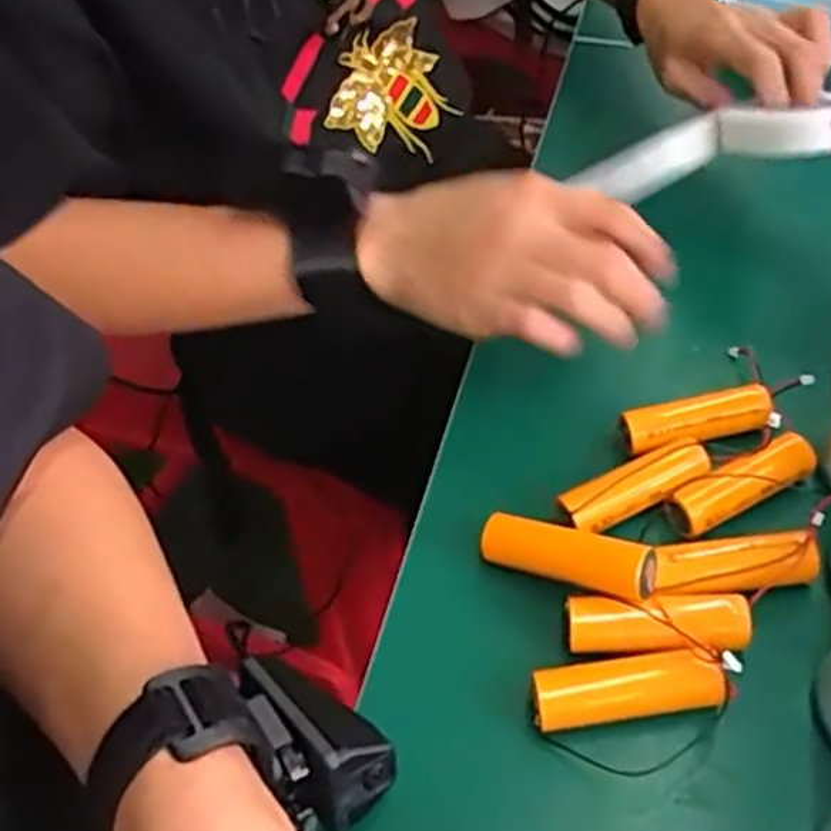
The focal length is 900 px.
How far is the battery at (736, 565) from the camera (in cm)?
37.1
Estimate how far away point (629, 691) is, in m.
0.330
